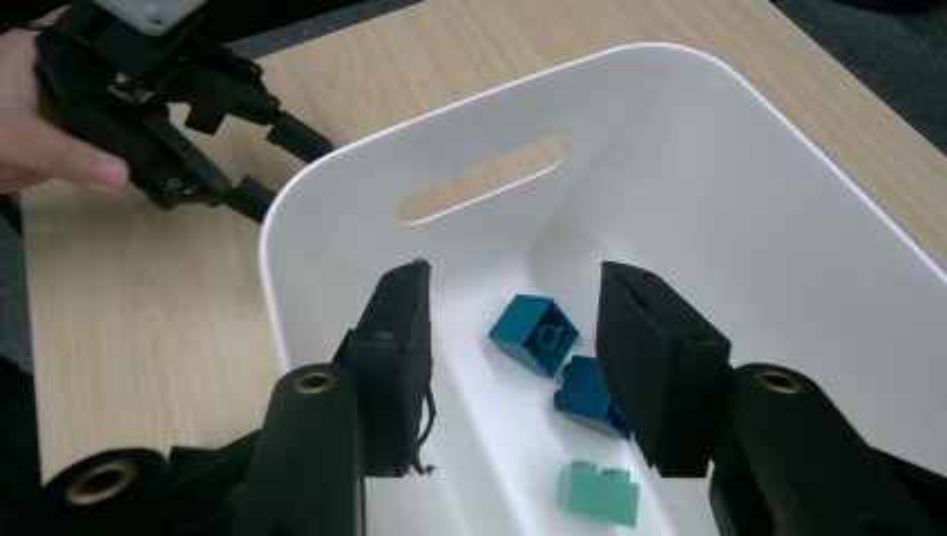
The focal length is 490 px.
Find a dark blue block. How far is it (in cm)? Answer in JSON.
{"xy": [584, 403], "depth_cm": 24.4}
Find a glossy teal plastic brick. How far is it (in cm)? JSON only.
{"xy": [597, 494], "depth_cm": 21.9}
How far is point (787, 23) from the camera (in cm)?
39.2
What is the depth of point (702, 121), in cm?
19.3
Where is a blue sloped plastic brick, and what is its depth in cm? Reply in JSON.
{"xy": [534, 333], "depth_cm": 25.8}
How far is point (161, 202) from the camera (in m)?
0.237
